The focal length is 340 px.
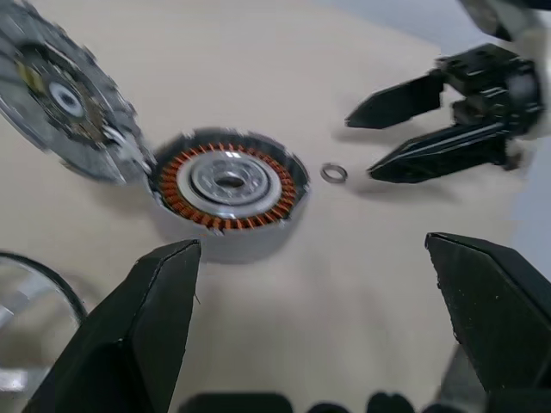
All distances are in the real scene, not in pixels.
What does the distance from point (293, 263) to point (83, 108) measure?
0.394ft

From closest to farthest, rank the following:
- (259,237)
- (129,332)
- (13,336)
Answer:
(129,332)
(13,336)
(259,237)

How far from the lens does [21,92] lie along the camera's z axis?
0.11m

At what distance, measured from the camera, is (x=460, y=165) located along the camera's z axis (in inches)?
7.37

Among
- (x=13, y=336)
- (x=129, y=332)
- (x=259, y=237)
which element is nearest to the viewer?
(x=129, y=332)

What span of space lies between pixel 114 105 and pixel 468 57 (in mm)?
208

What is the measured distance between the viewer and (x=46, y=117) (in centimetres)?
11.5

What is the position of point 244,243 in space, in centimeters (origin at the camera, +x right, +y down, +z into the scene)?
(-1.6, 1.9, 17.5)

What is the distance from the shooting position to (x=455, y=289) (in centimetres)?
8.8

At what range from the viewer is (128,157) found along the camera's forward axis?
150mm

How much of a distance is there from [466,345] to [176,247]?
7.8 centimetres

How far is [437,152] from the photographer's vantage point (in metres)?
0.18

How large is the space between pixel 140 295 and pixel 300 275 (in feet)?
0.37

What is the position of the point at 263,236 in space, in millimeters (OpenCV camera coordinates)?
(-7, 15, 184)

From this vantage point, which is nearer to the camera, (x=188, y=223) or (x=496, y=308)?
(x=496, y=308)

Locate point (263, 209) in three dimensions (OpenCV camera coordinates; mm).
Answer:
(-6, 1, 165)

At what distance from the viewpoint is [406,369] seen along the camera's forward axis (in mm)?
150

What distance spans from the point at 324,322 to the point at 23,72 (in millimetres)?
154

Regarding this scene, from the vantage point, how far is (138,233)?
16.8cm

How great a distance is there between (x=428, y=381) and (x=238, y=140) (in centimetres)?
15.4

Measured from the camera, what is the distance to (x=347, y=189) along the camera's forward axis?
0.23m

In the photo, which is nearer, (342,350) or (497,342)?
(497,342)

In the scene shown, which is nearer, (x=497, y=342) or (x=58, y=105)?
(x=497, y=342)
